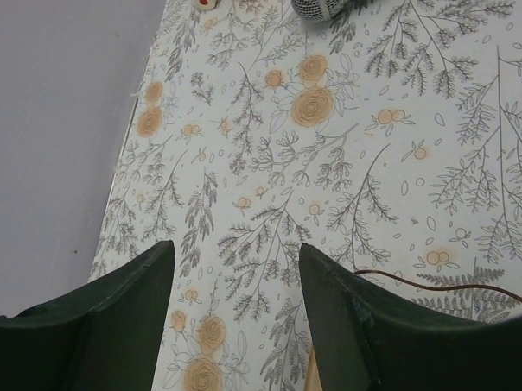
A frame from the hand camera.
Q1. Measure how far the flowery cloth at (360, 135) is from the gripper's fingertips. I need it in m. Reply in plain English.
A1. The flowery cloth at (360, 135) sits 0.183 meters from the gripper's fingertips.

